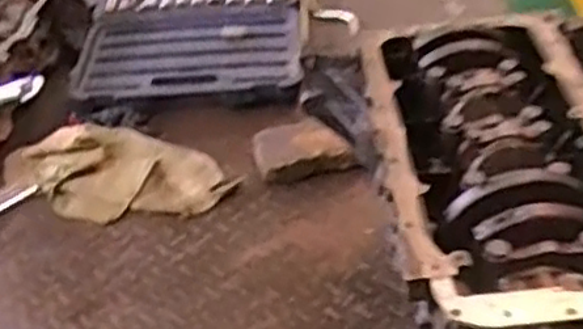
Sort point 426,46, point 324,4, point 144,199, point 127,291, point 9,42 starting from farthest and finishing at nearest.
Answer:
1. point 324,4
2. point 9,42
3. point 144,199
4. point 127,291
5. point 426,46

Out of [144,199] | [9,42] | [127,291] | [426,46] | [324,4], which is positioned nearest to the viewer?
[426,46]

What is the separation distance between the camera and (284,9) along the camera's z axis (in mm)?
1530

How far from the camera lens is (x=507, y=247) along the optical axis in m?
0.692

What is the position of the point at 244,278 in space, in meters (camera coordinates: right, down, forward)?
(-0.059, 0.143, 1.065)

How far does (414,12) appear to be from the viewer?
1.545 m

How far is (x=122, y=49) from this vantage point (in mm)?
1417

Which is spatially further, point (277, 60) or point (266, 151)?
point (277, 60)

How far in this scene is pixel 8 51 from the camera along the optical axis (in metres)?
1.314

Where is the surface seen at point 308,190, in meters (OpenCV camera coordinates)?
(0.024, 0.037, 1.189)

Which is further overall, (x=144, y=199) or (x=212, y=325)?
(x=144, y=199)

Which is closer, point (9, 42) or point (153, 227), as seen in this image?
point (153, 227)

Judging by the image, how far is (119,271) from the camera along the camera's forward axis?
1.094 metres

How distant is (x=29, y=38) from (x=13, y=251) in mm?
423

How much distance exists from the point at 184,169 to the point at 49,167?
7.40 inches

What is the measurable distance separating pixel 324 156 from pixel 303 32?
0.361 metres

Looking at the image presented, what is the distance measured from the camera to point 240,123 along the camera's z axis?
1306 millimetres

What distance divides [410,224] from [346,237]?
0.386 metres

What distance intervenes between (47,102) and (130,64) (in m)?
0.152

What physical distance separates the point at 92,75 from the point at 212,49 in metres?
0.201

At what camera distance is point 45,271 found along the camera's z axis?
1.096 m

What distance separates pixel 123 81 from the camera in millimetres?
1343

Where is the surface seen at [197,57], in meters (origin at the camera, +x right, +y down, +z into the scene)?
(-0.155, -0.177, 1.389)
